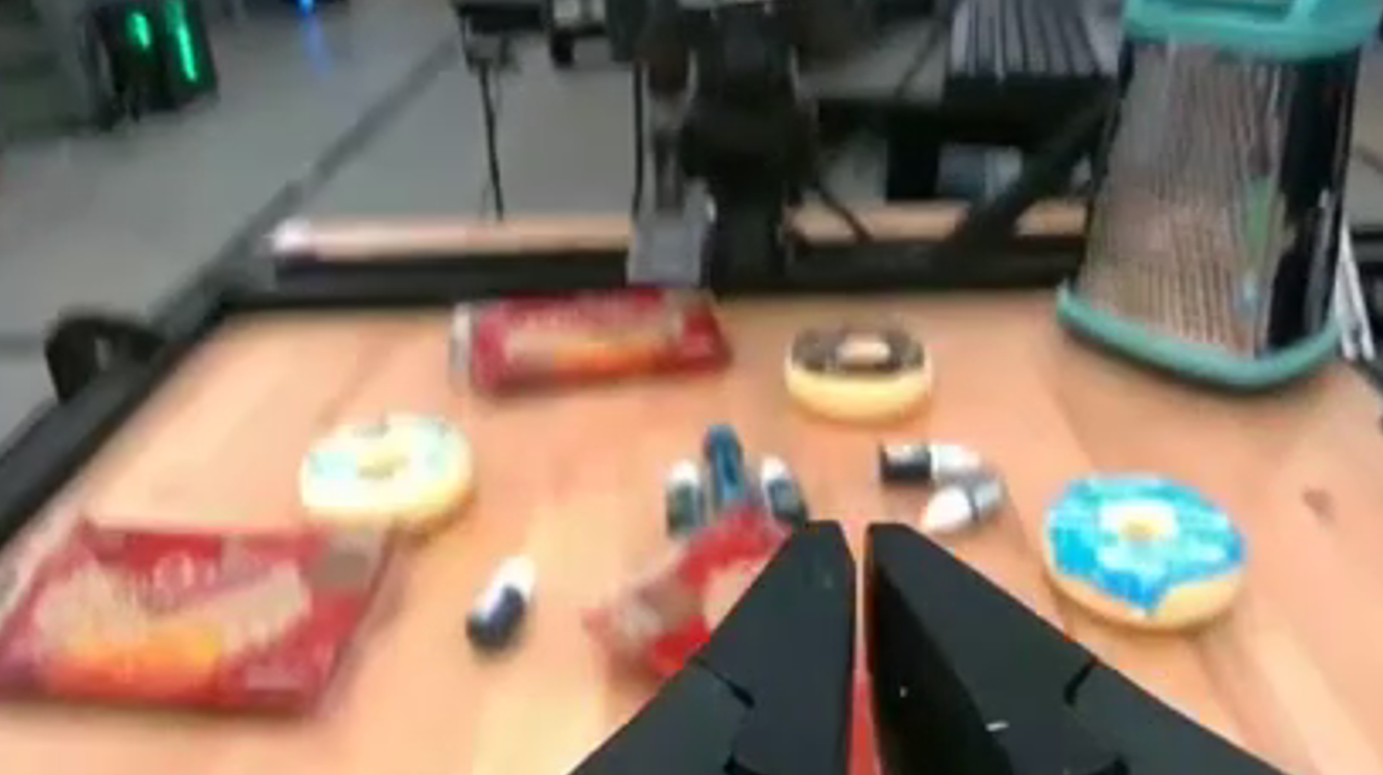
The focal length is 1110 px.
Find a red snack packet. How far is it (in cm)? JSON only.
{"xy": [596, 338], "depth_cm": 67.8}
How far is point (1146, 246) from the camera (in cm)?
63.2
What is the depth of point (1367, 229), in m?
0.788
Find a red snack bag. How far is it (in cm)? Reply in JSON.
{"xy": [650, 627], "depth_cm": 44.2}
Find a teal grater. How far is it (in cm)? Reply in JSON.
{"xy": [1201, 290], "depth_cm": 61.5}
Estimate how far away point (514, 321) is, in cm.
70.0
